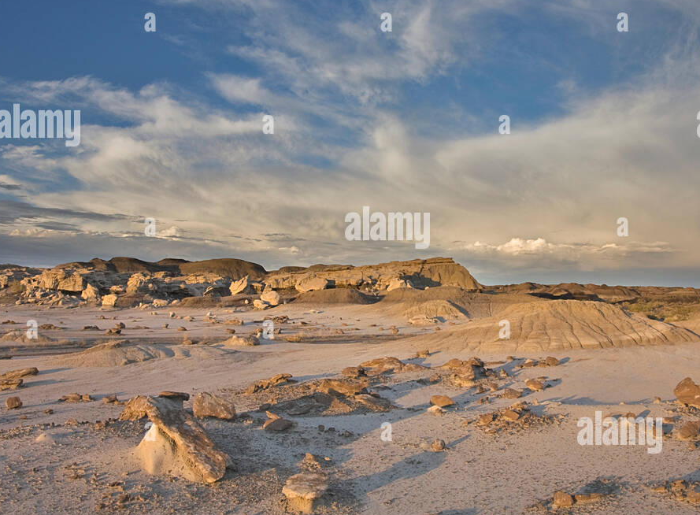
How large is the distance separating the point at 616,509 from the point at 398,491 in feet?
8.62

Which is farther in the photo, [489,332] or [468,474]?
[489,332]

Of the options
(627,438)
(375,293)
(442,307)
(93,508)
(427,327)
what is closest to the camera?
(93,508)

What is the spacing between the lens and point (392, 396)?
39.1 feet

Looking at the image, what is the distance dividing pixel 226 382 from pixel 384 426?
6.47 meters

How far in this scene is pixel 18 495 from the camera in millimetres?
6438

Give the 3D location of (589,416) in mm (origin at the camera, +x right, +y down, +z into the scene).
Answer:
(4621, 3083, 9492)

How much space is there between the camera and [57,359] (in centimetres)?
1807

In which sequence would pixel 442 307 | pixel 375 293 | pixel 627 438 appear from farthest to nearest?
pixel 375 293
pixel 442 307
pixel 627 438

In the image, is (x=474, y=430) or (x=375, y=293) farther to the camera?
(x=375, y=293)

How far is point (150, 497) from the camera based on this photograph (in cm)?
630

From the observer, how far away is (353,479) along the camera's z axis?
7001 mm

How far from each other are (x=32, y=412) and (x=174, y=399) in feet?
8.84

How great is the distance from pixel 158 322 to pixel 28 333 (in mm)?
12321

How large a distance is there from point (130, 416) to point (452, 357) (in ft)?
36.3

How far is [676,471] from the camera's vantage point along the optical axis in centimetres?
674

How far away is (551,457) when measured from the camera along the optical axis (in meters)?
7.58

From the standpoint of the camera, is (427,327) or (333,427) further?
(427,327)

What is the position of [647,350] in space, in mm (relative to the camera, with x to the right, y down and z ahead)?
(10299, 3216, 16913)

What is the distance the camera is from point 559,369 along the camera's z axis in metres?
14.3

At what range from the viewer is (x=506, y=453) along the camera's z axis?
25.5ft

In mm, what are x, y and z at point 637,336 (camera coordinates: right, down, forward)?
(10957, 3034, 18668)

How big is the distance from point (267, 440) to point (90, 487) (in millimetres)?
2686
